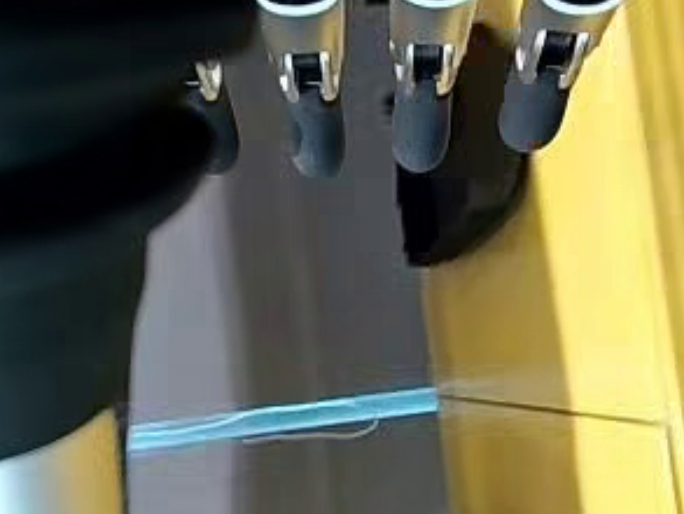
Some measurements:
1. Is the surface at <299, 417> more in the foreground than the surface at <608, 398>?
Nope.
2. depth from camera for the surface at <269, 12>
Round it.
0.14 m.
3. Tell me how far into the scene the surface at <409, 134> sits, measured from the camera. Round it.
0.17 m.
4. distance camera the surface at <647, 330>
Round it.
0.27 m.
